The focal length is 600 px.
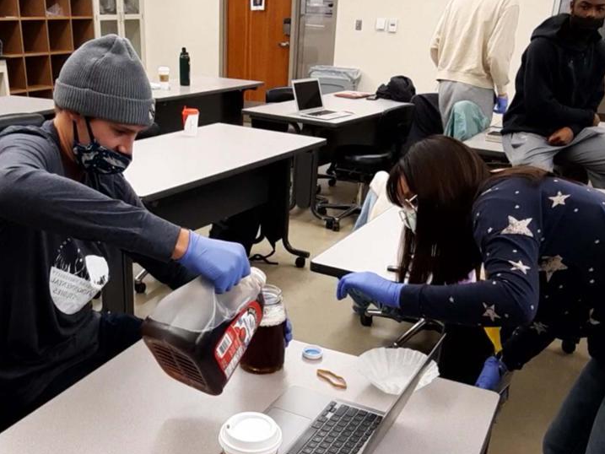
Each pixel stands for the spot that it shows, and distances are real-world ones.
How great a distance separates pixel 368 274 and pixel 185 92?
3.67 meters

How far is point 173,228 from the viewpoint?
46.0 inches

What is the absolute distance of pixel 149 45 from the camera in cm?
784

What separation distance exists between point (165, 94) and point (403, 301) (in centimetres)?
364

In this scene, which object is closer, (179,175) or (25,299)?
(25,299)

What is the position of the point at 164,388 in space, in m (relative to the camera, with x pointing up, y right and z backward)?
(-0.29, -0.24, -1.13)

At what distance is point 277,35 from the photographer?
277 inches

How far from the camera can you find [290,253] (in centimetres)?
356

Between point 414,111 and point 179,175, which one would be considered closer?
point 179,175

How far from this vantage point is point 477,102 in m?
3.65

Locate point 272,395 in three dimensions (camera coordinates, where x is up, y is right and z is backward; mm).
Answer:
(-314, -53, -1132)

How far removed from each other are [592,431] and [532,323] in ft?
0.79

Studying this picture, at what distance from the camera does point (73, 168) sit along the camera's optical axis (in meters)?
1.36

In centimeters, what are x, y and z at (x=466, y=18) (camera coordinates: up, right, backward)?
(126, 99, -354)

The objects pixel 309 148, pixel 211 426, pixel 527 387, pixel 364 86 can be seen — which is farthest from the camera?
pixel 364 86

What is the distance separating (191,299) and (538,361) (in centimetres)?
195

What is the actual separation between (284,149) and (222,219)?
1.51ft

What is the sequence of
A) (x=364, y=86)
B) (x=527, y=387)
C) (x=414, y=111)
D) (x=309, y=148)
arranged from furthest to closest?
(x=364, y=86), (x=414, y=111), (x=309, y=148), (x=527, y=387)

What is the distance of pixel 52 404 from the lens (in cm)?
109

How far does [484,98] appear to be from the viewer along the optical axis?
3657mm

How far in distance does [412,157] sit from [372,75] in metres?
5.67

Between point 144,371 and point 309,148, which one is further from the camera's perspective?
point 309,148

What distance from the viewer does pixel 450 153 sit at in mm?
1115
